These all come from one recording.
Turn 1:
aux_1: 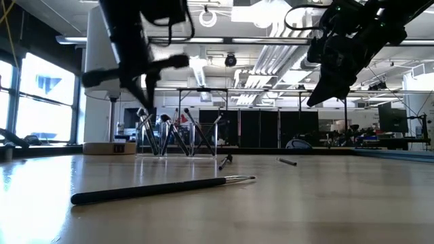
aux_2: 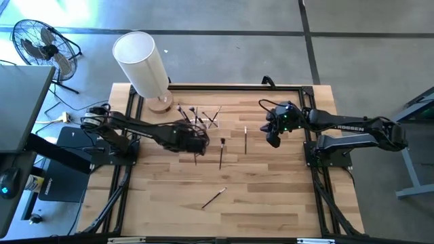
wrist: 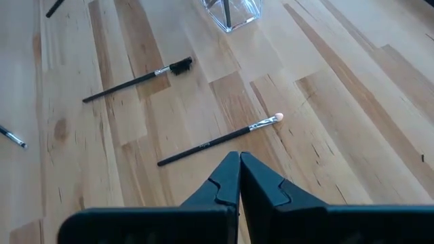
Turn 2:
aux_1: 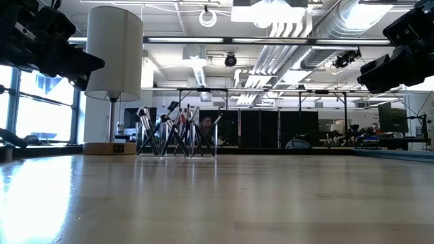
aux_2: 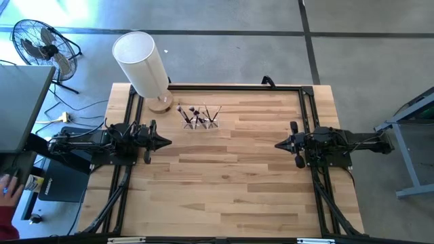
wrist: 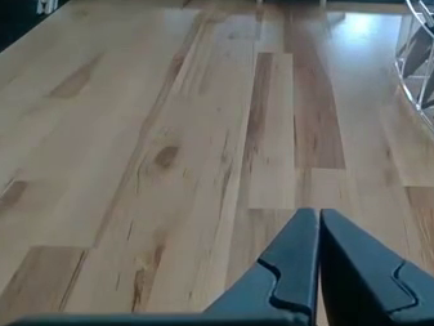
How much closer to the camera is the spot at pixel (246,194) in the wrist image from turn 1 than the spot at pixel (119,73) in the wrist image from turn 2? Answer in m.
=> 0.406 m.
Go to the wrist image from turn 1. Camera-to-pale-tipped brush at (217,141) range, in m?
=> 0.235 m.
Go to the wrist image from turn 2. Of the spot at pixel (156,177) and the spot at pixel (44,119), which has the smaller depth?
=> The spot at pixel (156,177).
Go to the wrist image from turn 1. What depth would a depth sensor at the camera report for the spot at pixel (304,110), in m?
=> 0.233 m.
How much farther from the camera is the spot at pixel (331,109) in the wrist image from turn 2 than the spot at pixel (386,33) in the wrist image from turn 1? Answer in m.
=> 0.161 m.
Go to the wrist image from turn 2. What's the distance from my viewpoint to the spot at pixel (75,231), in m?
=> 0.308 m.
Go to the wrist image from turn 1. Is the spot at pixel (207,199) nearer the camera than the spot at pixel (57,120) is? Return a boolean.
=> True
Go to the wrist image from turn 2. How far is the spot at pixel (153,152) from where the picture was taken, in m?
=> 0.373 m.
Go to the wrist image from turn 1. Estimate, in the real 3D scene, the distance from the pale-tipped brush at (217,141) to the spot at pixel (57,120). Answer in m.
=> 0.216 m.
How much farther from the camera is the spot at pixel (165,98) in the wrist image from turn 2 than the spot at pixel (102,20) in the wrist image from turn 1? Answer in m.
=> 0.102 m.
